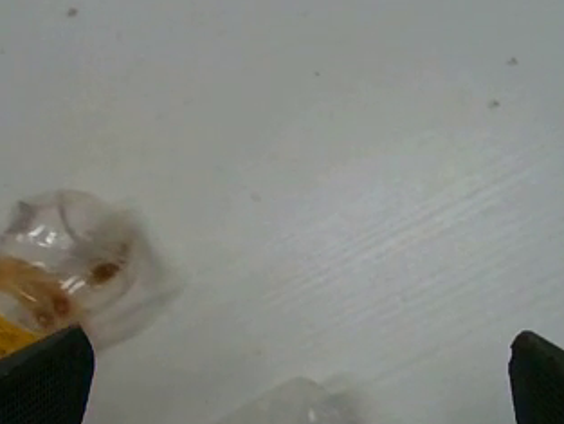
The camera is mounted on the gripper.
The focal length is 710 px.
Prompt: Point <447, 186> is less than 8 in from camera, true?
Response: No

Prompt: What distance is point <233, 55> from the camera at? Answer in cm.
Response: Close to 39.3 cm.

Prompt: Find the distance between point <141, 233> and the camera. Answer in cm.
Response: The camera is 39.2 cm from point <141, 233>.

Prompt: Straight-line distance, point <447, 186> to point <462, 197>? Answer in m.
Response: About 0.009 m, straight-line.

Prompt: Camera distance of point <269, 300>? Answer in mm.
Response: 352 mm.

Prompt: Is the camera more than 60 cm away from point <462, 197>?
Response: No

